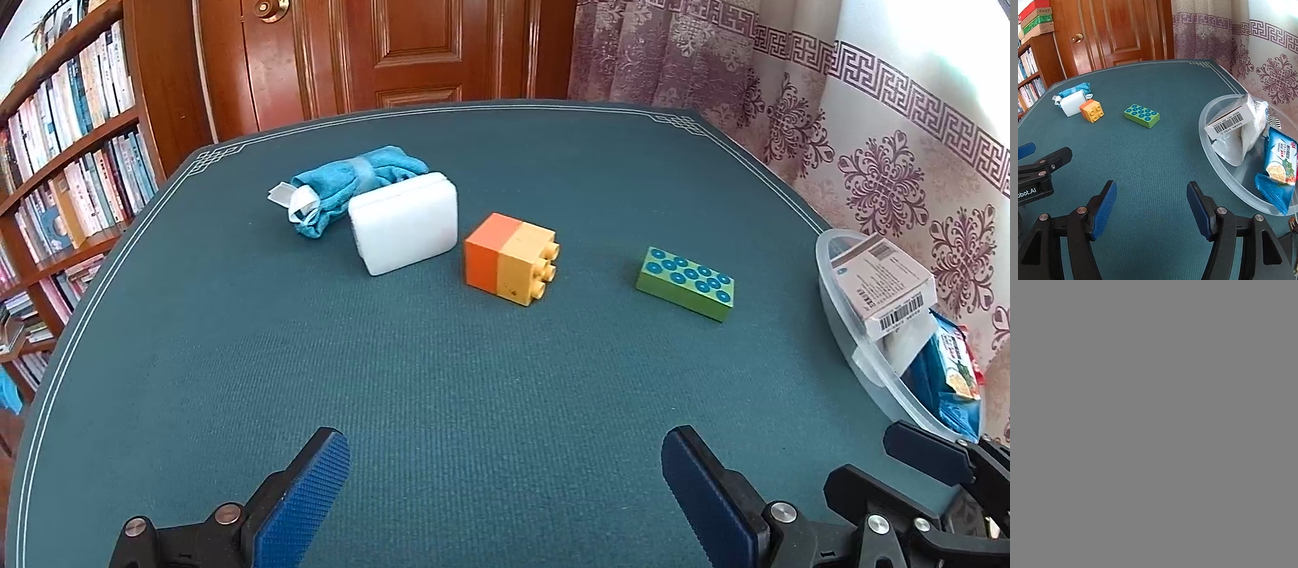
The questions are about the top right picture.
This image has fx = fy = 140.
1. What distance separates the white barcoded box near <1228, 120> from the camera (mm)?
136 millimeters
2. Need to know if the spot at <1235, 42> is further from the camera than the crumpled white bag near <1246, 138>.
Yep
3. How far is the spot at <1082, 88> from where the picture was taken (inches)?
12 inches
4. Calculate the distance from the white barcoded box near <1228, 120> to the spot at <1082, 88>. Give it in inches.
14 inches
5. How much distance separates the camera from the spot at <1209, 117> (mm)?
194 millimeters
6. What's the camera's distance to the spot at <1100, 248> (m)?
0.11 meters
